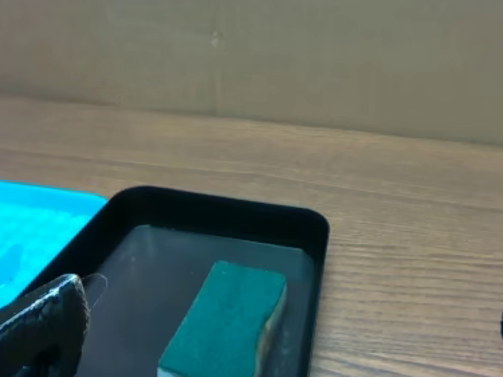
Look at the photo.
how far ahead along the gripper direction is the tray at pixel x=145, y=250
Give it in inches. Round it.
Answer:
9 inches
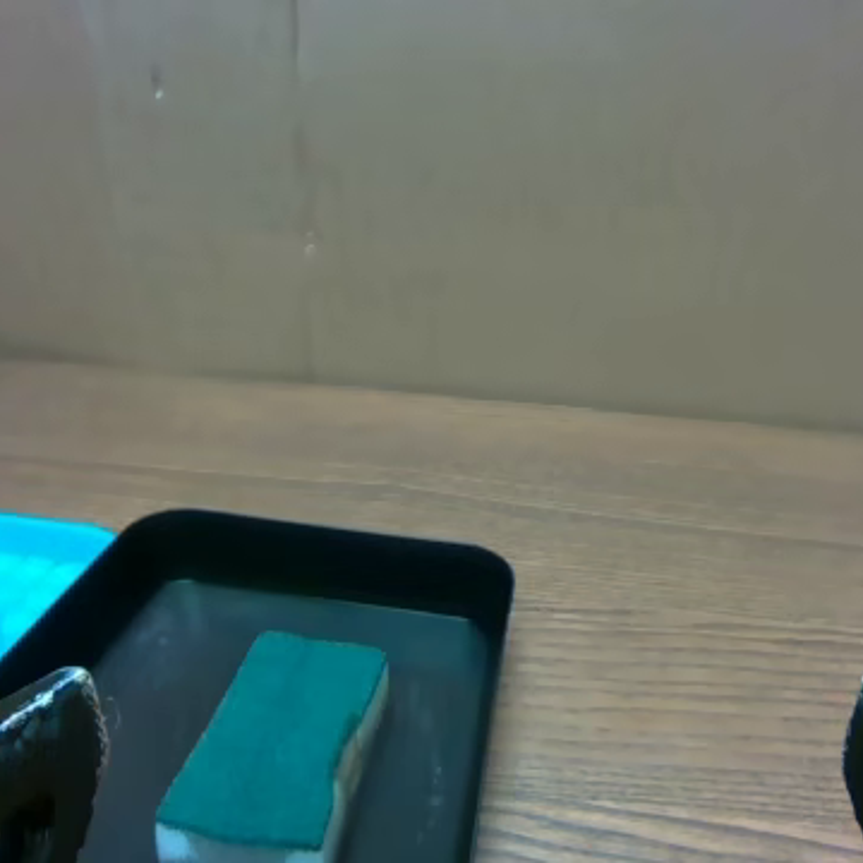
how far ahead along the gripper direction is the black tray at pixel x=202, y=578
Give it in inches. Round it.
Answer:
10 inches
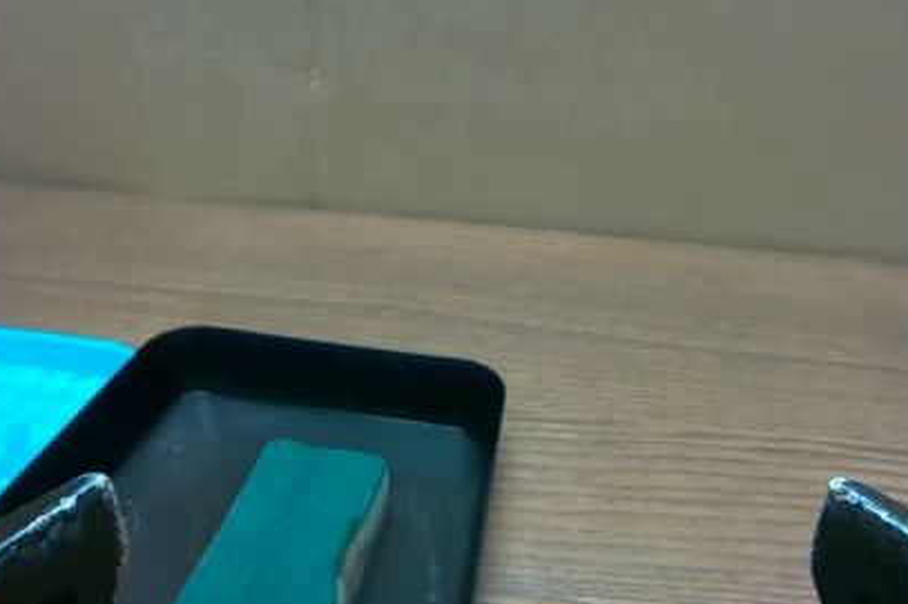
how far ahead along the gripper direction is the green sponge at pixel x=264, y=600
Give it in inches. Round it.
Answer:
4 inches
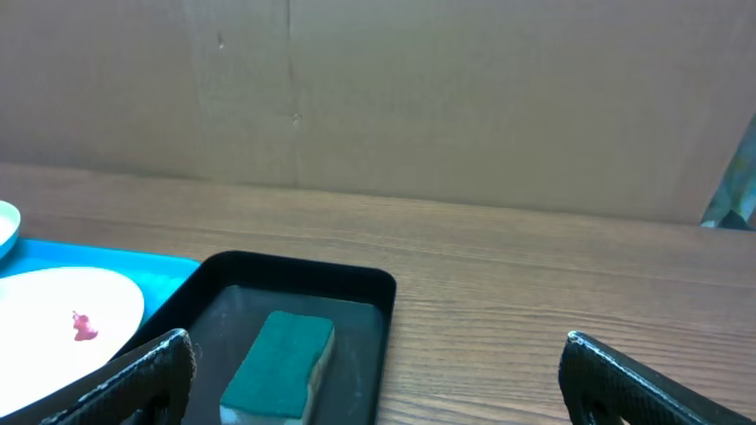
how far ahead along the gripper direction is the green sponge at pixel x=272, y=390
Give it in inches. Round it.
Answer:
4 inches
